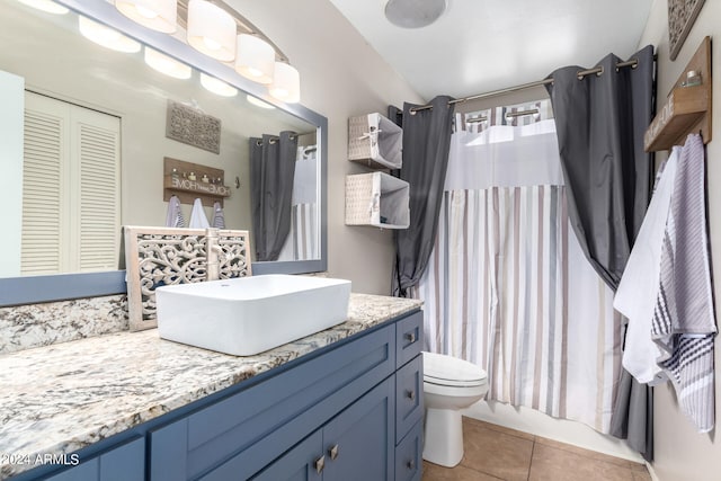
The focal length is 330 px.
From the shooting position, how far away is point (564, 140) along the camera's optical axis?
6.10 ft

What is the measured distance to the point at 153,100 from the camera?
103 centimetres

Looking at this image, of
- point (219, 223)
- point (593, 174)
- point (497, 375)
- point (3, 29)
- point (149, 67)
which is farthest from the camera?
point (497, 375)

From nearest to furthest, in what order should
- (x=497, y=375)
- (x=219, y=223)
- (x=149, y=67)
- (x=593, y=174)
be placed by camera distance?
(x=149, y=67) → (x=219, y=223) → (x=593, y=174) → (x=497, y=375)

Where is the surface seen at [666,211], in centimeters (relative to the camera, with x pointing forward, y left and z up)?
(117, -107, 10)

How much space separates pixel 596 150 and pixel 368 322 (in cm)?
164

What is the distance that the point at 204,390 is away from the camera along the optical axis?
1.92ft

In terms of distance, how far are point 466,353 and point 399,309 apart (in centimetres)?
125

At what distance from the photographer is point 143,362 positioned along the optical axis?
702mm

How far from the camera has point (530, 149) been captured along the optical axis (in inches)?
81.3

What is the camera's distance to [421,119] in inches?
91.0

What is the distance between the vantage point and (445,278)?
91.0 inches

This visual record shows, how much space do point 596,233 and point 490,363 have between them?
3.27 feet

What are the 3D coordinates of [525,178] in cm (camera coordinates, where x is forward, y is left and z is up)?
(207, -102, 38)

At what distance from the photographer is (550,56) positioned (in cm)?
207

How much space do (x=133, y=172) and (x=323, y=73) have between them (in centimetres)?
109

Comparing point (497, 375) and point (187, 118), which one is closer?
point (187, 118)

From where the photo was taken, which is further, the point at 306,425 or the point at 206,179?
the point at 206,179

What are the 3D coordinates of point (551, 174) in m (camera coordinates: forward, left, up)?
(2.00, -1.14, 0.40)

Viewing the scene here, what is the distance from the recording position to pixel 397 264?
7.95ft

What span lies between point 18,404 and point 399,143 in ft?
6.68

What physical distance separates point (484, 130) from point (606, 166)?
0.72 m
